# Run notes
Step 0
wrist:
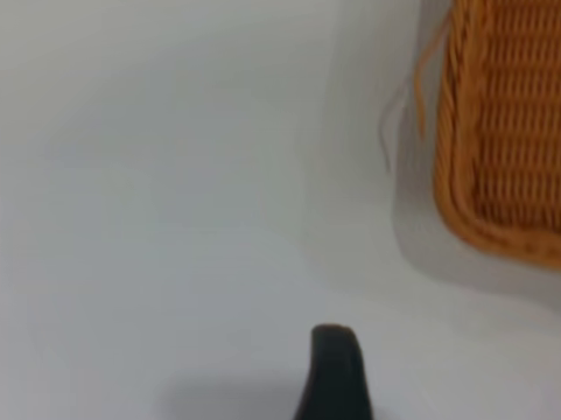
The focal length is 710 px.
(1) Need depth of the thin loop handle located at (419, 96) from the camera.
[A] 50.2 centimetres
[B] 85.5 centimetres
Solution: [A]
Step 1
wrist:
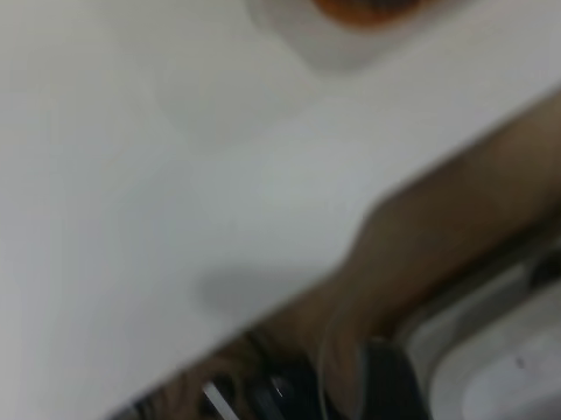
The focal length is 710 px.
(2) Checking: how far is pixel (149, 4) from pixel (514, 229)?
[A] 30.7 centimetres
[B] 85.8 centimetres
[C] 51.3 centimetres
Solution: [B]
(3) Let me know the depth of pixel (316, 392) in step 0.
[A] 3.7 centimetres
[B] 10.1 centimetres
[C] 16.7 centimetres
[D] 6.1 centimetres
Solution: [B]
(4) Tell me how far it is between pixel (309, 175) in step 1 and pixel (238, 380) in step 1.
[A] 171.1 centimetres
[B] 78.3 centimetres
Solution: [B]
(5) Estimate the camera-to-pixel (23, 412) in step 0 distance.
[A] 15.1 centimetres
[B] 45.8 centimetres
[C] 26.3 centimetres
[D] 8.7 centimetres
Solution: [B]
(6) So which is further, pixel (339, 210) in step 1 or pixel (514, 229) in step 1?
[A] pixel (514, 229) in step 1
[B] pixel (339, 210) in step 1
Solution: [A]
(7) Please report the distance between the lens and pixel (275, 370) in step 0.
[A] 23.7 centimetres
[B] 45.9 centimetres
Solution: [B]
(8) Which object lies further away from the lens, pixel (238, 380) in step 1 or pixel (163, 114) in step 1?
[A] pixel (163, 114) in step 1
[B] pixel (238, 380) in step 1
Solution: [B]
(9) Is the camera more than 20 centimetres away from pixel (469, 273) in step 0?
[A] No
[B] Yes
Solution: [B]
